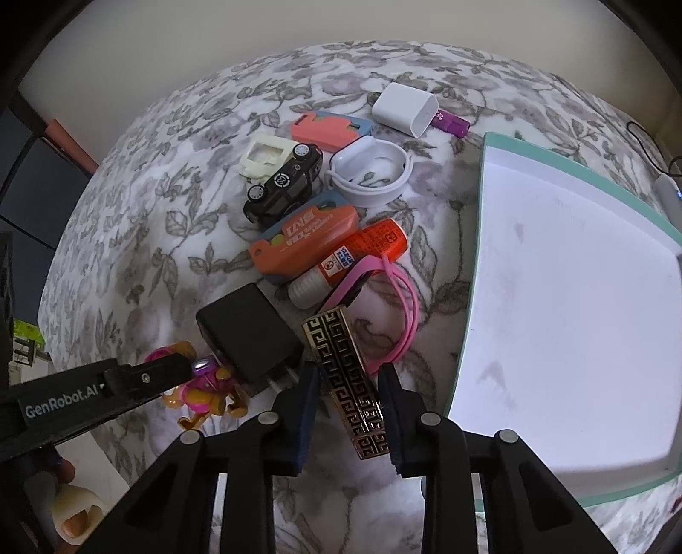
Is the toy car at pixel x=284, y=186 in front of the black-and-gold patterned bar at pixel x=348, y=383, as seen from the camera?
no
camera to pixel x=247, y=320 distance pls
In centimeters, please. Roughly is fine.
roughly 13 cm
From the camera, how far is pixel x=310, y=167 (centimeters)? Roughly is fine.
roughly 16 cm
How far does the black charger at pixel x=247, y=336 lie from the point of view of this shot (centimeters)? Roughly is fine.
roughly 13 cm
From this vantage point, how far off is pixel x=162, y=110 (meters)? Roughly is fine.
roughly 0.38 m
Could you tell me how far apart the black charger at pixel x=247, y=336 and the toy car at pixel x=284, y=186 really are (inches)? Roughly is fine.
roughly 4 in
